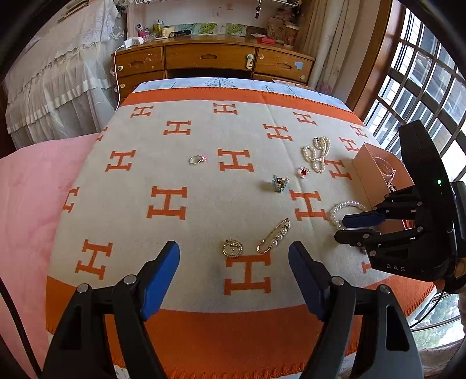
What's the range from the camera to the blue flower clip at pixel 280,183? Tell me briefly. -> The z-distance from the camera to the blue flower clip at pixel 280,183 is 218 millimeters.
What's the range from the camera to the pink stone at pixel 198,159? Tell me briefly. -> The z-distance from the camera to the pink stone at pixel 198,159 is 241 millimeters.
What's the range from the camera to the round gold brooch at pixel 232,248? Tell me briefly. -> The z-distance from the camera to the round gold brooch at pixel 232,248 is 175 millimeters.
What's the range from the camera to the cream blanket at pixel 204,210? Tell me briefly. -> The z-distance from the camera to the cream blanket at pixel 204,210 is 199 millimeters.
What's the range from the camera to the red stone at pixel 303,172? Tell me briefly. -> The z-distance from the camera to the red stone at pixel 303,172 is 239 millimeters.
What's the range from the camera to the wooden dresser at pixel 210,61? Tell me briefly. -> The z-distance from the camera to the wooden dresser at pixel 210,61 is 764 millimeters.
